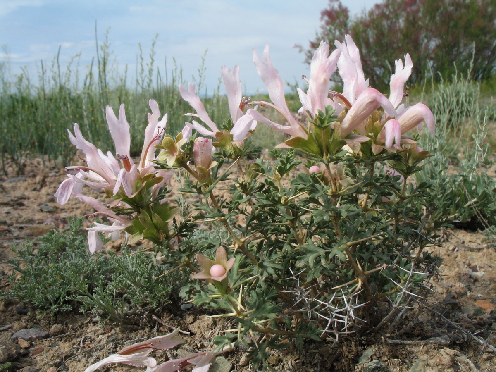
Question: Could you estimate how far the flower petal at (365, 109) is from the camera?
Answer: The camera is 0.186 meters from the flower petal at (365, 109).

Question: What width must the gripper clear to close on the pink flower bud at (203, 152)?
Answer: About 0.008 meters.

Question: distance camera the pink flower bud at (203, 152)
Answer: About 0.205 meters from the camera.

